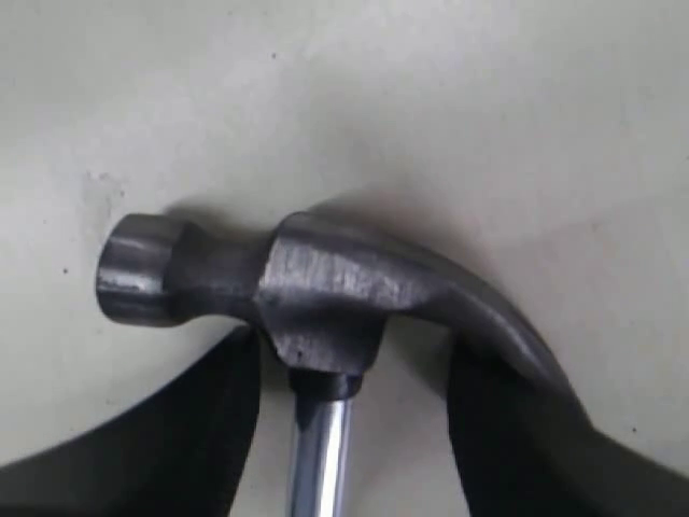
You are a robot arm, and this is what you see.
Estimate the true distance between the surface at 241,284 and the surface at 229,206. 0.023 m
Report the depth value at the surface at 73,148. 0.116 m
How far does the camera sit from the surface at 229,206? 0.116 m
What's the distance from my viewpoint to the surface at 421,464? 0.126 m
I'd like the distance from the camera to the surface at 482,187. 0.109 m
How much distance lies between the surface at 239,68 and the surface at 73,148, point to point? 0.041 m
